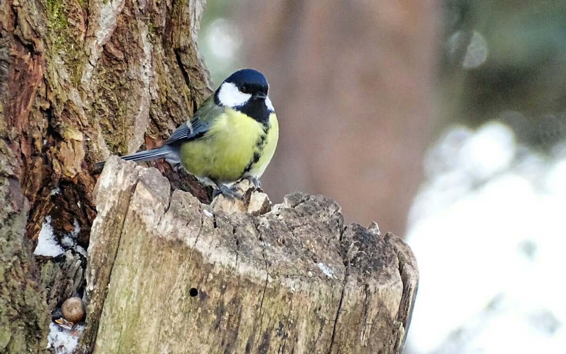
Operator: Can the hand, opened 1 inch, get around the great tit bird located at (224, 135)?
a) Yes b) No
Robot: b)
